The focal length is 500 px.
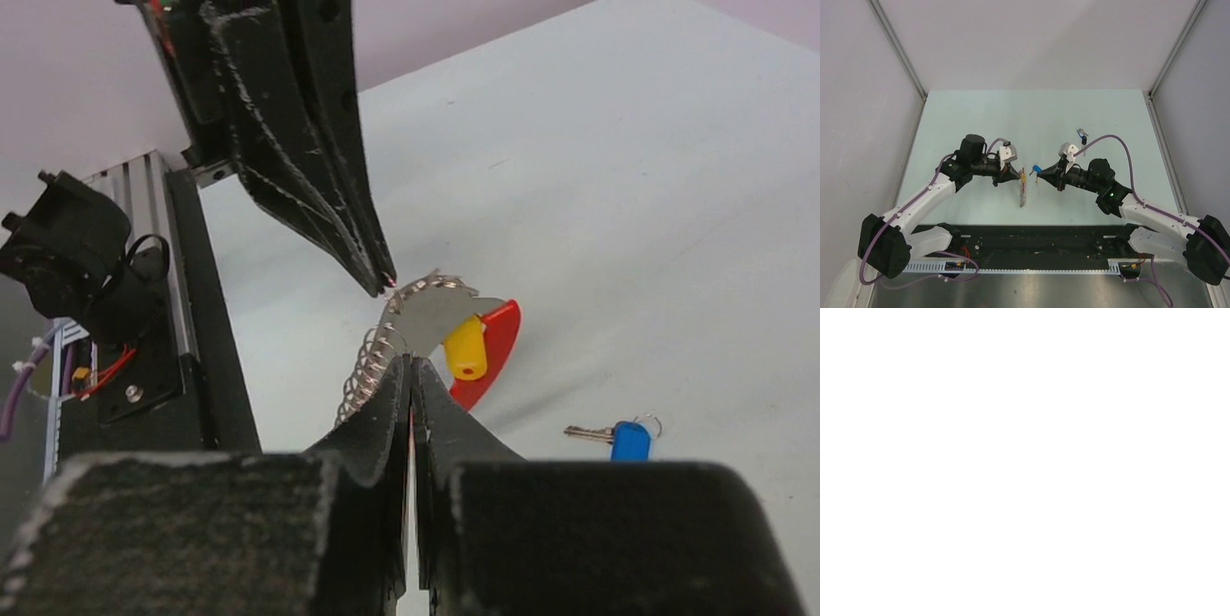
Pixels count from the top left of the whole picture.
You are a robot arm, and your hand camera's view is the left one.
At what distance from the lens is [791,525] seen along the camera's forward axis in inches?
11.40

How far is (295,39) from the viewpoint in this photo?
173 mm

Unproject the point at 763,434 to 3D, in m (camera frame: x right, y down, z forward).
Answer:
(0.227, 0.080, 0.322)

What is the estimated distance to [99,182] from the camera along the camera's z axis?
0.64 metres

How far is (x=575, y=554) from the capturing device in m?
0.03

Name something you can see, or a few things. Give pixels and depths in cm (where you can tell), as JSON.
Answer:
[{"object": "blue-headed key", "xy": [625, 441], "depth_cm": 33.1}, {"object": "coil", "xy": [370, 364]}]

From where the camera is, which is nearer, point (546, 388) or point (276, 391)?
point (546, 388)

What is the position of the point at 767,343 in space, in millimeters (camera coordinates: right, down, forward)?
(255, 24, 358)

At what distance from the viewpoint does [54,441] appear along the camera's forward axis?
0.42 metres

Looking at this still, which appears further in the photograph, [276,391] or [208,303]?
[208,303]

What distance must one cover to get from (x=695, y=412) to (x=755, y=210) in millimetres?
213

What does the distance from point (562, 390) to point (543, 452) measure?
49 mm

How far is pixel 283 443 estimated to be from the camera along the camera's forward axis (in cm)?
38.1

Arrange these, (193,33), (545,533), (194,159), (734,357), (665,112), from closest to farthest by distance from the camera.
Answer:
(545,533) → (193,33) → (194,159) → (734,357) → (665,112)

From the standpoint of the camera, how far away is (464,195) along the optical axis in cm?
51.3

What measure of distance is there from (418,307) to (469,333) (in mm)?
39

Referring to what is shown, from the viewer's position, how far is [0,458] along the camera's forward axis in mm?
417

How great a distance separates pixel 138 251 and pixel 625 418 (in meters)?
0.50
